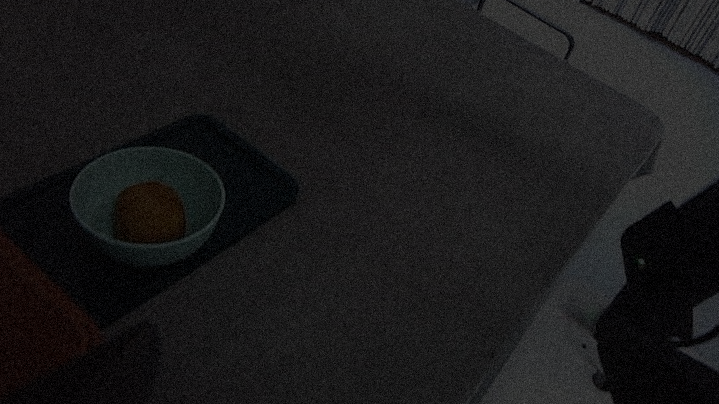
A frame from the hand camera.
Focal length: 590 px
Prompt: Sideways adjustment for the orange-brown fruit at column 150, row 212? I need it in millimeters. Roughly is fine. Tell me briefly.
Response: Best guess: 195 millimetres left.

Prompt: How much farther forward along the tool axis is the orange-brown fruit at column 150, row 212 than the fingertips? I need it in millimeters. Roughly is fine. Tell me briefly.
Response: Estimated 357 millimetres.

